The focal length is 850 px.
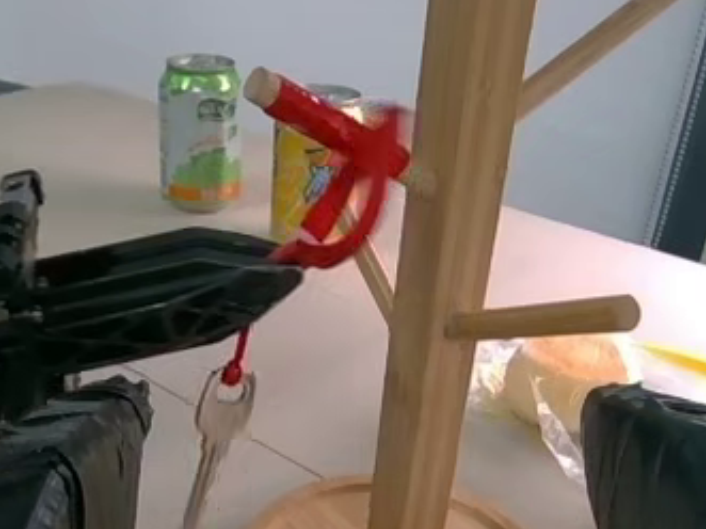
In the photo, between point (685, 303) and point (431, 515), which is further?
point (685, 303)

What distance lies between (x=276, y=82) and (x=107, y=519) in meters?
0.143

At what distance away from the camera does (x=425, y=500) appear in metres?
0.296

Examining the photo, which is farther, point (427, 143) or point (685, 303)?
point (685, 303)

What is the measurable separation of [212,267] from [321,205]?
0.117 ft

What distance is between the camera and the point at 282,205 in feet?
1.912

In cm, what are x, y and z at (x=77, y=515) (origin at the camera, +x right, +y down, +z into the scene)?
(-2.4, 2.2, 7.1)

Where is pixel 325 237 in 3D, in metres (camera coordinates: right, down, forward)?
(-0.008, -0.007, 0.235)

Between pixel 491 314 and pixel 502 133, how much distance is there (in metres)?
0.053

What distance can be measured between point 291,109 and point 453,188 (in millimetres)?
64

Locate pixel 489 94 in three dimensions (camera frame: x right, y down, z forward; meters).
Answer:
(0.038, -0.048, 0.250)

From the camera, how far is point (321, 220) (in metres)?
0.233

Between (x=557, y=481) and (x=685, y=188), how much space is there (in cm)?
51.1

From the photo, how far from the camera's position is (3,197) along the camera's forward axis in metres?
0.261

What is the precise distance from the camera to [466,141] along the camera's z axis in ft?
0.830

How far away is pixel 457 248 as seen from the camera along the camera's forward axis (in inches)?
10.29

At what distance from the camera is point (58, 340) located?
22.8cm

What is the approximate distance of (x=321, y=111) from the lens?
21.9cm

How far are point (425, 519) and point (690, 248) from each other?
24.66 inches

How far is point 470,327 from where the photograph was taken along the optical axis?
0.851 feet
